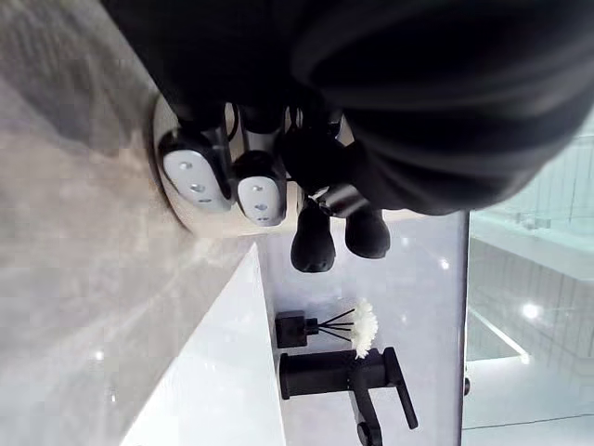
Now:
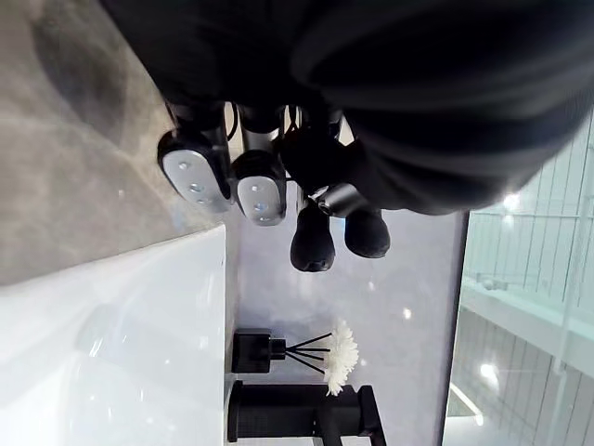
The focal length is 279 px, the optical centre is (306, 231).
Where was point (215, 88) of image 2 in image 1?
on the gripper
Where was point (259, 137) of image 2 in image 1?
on the gripper
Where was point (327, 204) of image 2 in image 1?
on the gripper
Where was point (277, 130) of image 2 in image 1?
on the gripper
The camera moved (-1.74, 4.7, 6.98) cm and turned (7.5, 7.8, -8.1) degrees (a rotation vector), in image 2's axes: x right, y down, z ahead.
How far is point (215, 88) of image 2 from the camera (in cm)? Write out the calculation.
Same point in image 1: it moves with the camera, so can't triangulate
Depth by eye ~ 7.0 cm
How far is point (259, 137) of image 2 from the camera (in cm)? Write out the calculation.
Same point in image 1: it moves with the camera, so can't triangulate
Depth by eye ~ 9.7 cm
